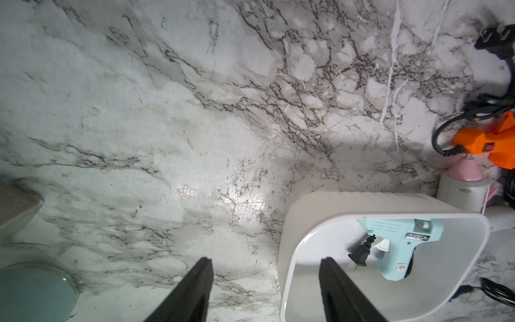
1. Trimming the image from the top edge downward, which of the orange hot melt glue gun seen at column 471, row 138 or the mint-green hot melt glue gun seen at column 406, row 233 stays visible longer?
the mint-green hot melt glue gun
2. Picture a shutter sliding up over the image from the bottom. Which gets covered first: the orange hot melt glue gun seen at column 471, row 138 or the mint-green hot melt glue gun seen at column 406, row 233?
the mint-green hot melt glue gun
